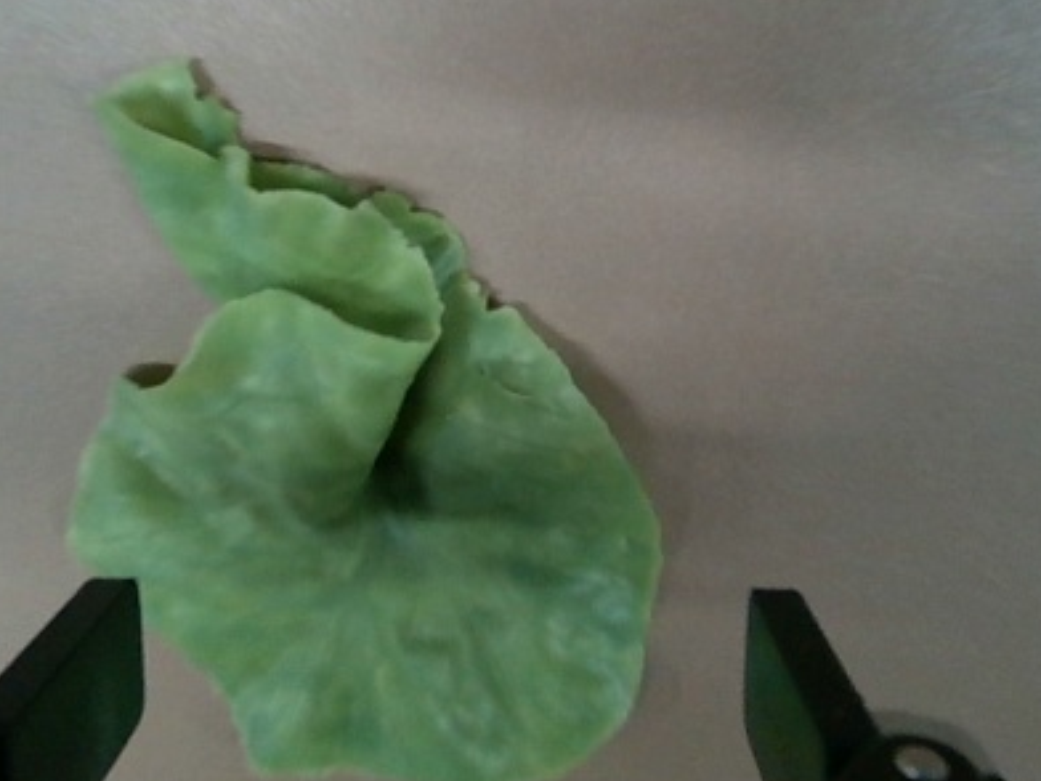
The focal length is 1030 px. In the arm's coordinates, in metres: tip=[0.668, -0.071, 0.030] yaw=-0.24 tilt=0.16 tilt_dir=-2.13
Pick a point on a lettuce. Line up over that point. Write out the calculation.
Lettuce: pixel (375, 514)
Going straight down, the gripper lands at: (464, 534)
Offset right in the image: about -0.017 m
Offset up in the image: about 0.004 m
Image right, in the arm's axes = (cos(yaw), sin(yaw)) = (cos(-0.24), sin(-0.24)) = (0.971, -0.238)
Image up, in the arm's axes = (-sin(yaw), cos(yaw)) = (0.238, 0.971)
Move = offset right * image right + offset up * image up = -0.017 * (0.971, -0.238) + 0.004 * (0.238, 0.971) = (-0.016, 0.008) m
New position = tip + move = (0.668, -0.071) + (-0.016, 0.008) = (0.652, -0.063) m
Distance to move = sqrt((-0.016)^2 + 0.008^2) = 0.018 m
Lined up to begin with (within 0.02 m)? 0.018 < 0.02, so yes
